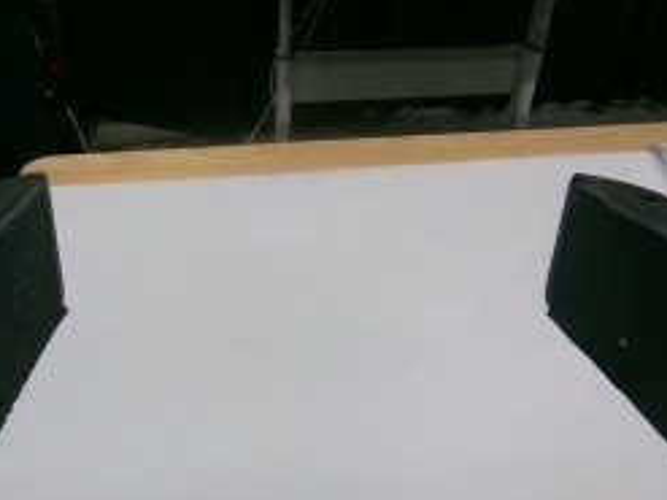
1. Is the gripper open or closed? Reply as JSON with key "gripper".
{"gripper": "open"}
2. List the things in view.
Two dark gripper fingers, a white-topped table with a wooden edge, a pale metal frame, cables
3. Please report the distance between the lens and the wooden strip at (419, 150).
511 millimetres
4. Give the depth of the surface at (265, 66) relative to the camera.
2078 millimetres
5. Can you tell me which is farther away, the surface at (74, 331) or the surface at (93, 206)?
the surface at (93, 206)
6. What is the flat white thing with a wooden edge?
A table top
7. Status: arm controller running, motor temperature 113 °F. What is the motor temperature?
The motor temperature is 113 °F.
